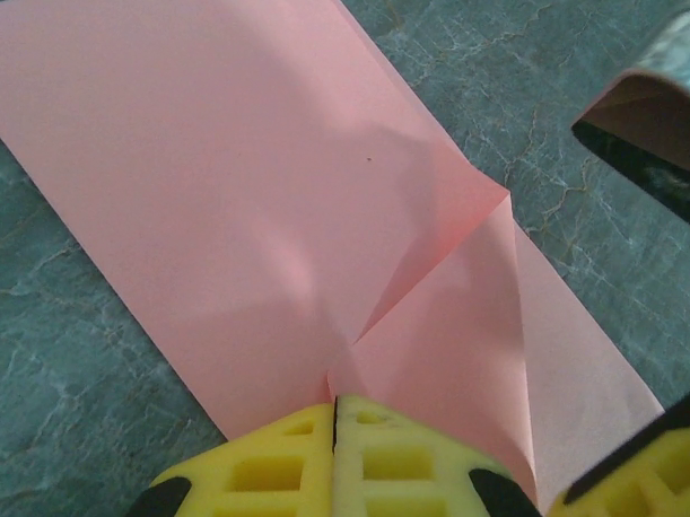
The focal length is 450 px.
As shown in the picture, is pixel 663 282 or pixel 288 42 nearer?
pixel 288 42

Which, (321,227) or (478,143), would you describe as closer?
(321,227)

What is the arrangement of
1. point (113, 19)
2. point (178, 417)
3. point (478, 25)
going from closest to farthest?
point (178, 417), point (113, 19), point (478, 25)

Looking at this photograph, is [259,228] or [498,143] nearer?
[259,228]

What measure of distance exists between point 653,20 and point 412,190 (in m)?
0.17

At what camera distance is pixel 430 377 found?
107mm

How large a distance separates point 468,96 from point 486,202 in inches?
1.49

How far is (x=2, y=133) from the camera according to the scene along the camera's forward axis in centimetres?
9.0

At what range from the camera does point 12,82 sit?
0.09 meters

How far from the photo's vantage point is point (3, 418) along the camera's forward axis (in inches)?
2.98

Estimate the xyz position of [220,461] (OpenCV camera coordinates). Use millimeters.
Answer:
(-19, 31, 66)

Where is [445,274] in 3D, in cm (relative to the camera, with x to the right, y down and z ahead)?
(2.6, 0.4, 11.8)

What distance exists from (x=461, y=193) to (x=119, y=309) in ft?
0.31

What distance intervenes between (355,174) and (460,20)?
80mm

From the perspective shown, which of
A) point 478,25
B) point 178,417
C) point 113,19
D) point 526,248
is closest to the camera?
point 178,417

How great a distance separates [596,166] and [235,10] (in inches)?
5.08

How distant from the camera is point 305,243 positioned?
0.11 m

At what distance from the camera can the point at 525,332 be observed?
0.12 m

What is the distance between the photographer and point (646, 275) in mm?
148

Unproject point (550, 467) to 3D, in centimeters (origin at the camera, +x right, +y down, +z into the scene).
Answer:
(5.2, 5.3, 11.2)

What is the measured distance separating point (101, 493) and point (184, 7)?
11.5cm

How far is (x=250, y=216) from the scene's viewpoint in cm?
10.4

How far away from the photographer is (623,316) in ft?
0.45
